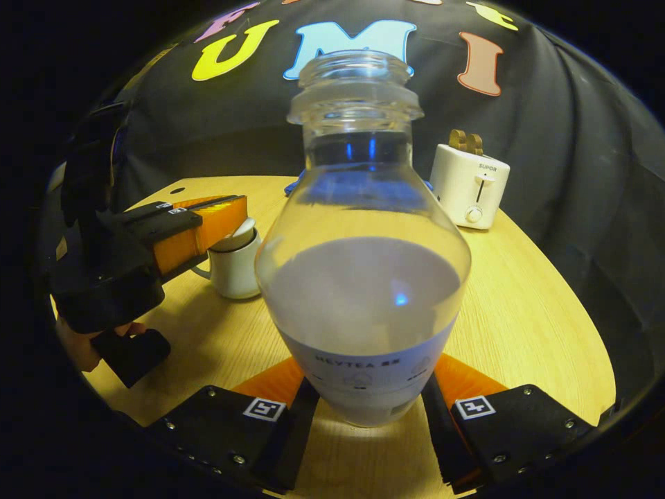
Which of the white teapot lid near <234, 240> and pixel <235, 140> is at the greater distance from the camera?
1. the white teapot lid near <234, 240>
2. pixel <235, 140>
2
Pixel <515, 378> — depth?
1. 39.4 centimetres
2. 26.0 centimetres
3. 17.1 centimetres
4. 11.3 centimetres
4
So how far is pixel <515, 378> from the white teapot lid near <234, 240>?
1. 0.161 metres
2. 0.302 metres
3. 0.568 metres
2
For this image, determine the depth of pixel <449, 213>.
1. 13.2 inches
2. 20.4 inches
1
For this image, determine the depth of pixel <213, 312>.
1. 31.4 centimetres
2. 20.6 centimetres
2
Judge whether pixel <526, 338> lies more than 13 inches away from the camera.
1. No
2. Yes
1
